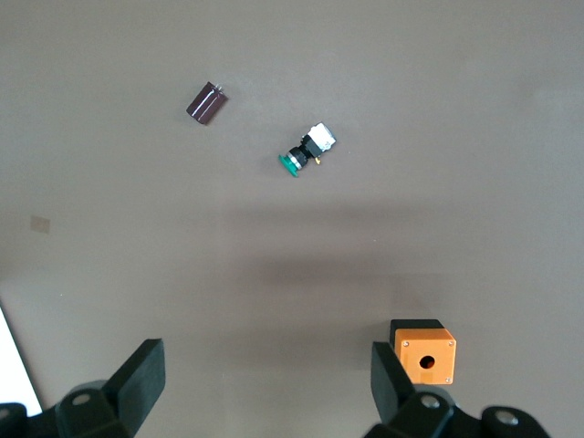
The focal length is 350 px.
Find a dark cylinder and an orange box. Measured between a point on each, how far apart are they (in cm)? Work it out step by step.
Dark cylinder: pixel (207, 101), depth ≈ 47.5 cm
Orange box: pixel (424, 350), depth ≈ 49.6 cm
Difference across the image ≈ 45.8 cm
Depth difference = 49.6 - 47.5 = 2.1 cm
Straight-line distance = √(difference across the image² + depth difference²) = √(45.8² + 2.1²) = 45.8 cm
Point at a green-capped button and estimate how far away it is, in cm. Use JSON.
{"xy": [306, 151], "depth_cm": 48.5}
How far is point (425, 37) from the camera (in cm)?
47.5
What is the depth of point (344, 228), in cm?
52.8
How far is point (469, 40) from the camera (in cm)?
47.4
